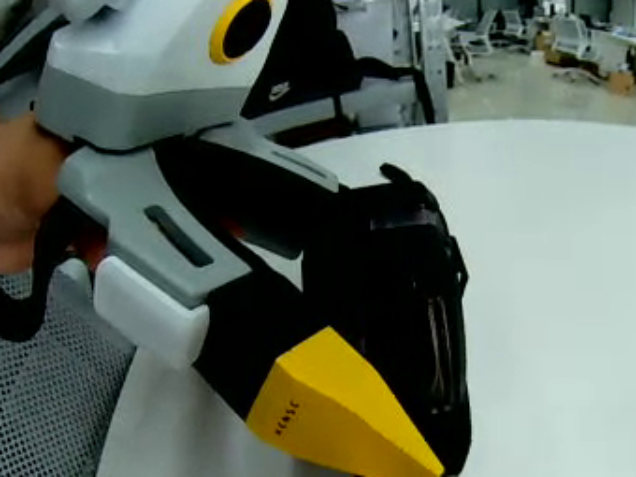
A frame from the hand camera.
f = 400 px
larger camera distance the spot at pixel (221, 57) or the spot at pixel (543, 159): The spot at pixel (543, 159)
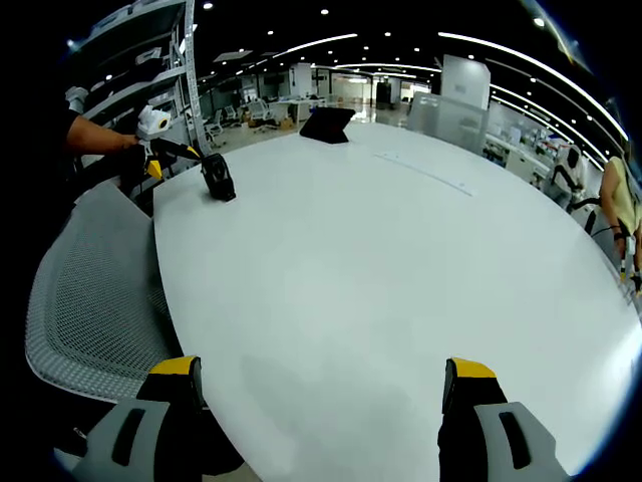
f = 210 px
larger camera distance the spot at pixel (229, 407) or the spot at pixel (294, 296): The spot at pixel (294, 296)
